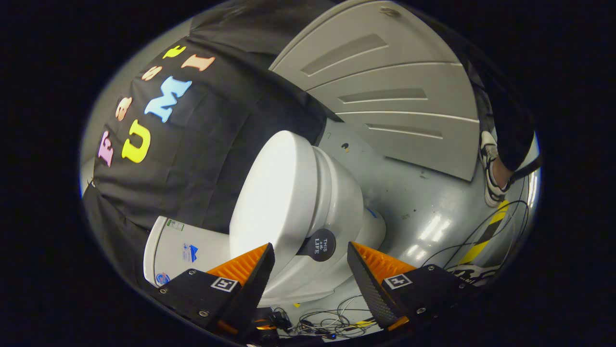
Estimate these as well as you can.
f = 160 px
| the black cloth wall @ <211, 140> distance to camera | 804 mm. |
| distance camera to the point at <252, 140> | 921 mm. |
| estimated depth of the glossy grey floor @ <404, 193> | 477 mm. |
